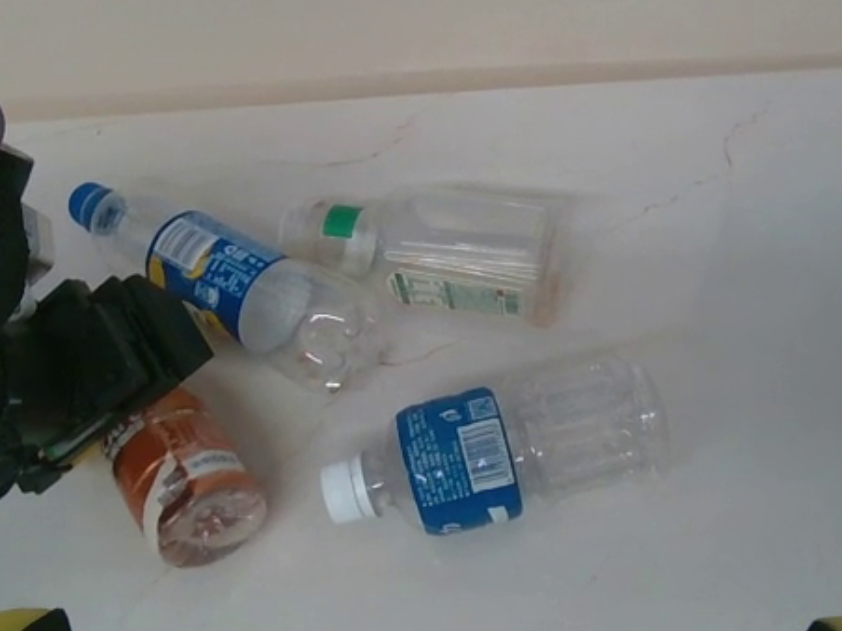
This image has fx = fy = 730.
In a horizontally mirrored copy of this shot, the green label at (341, 220) sits on which side of the white-capped bottle at (572, 425), left or right? Right.
If the aim is to nudge the green label at (341, 220) so it ends up nearer the white-capped bottle at (572, 425), should the gripper contact the green label at (341, 220) on its left or right side from the camera's perspective? Left.
To crop the green label at (341, 220) out of the photo while keeping the white-capped bottle at (572, 425), which edge should you trim from: top or bottom? Top.
Looking from the bottom of the picture upward, is the green label at (341, 220) seen earlier than the white-capped bottle at (572, 425)? No.
